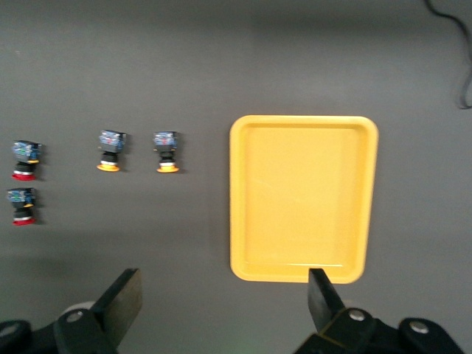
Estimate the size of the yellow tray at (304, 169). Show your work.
Actual size ≈ 33.4 cm
Edges: (301, 282), (304, 116)
Size in pixels = √((304 - 301)² + (282 - 116)²) = 166 px
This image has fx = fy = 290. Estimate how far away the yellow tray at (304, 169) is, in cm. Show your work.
Depth = focal length × actual size / size in pixels = 290 × 33.4 / 166 = 58.3 cm
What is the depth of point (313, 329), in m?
0.636
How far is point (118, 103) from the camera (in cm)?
56.0
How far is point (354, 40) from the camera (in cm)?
50.8
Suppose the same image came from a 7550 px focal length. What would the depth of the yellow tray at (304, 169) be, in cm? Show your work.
Depth = focal length × actual size / size in pixels = 7550 × 33.4 / 166 = 1519.1 cm
